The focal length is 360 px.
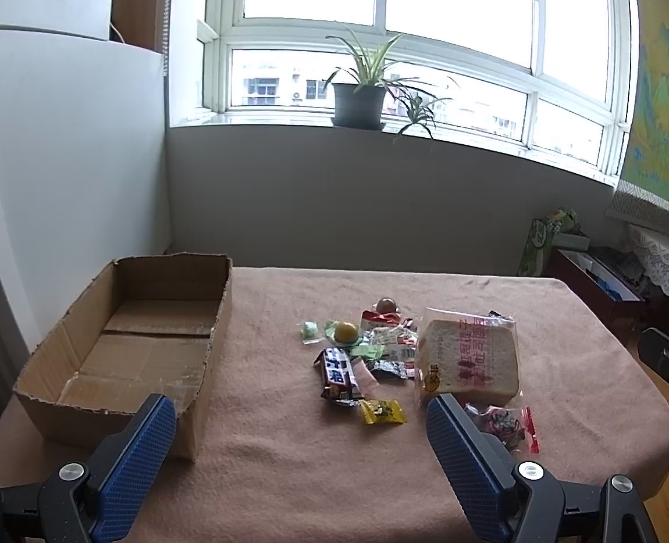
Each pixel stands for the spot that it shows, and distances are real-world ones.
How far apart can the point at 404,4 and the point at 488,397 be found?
1743 mm

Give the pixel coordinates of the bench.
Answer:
[284,501]

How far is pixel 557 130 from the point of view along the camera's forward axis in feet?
5.53

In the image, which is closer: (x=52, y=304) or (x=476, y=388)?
(x=476, y=388)

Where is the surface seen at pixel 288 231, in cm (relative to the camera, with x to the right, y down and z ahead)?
(-12.4, -10.9, 96.2)

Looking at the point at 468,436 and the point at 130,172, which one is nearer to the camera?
the point at 468,436

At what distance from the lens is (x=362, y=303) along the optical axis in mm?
480

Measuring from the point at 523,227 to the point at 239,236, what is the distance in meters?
0.89

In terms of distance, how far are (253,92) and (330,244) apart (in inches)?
37.53

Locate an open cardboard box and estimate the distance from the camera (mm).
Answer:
(145, 344), 351 mm

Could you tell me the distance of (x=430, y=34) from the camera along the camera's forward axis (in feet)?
4.67

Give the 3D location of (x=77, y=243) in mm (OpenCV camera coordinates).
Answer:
(-375, -49, 426)

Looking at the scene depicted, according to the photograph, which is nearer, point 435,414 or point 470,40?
point 435,414

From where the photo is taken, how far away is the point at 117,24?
0.60 metres

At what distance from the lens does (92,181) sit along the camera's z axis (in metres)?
0.46

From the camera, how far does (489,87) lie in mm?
1553

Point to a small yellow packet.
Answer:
(383, 412)

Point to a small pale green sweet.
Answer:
(309, 331)

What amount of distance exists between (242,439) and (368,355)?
0.16 m

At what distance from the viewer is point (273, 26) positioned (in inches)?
50.85

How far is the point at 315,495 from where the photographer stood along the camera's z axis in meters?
0.23

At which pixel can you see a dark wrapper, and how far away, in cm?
(338, 374), 32.5 cm
